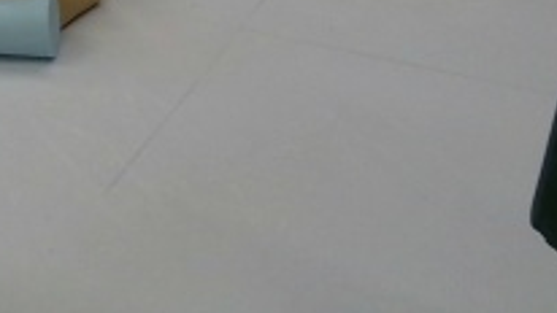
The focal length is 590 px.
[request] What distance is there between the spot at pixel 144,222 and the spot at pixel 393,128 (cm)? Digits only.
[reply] 11.2
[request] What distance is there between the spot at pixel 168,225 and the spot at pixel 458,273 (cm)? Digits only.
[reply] 9.2
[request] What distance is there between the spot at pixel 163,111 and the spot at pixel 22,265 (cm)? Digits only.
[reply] 9.0
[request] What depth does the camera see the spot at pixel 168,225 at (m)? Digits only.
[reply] 0.195
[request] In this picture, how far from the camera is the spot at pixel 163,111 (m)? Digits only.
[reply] 0.242
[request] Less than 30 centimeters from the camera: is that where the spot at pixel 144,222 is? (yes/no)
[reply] yes
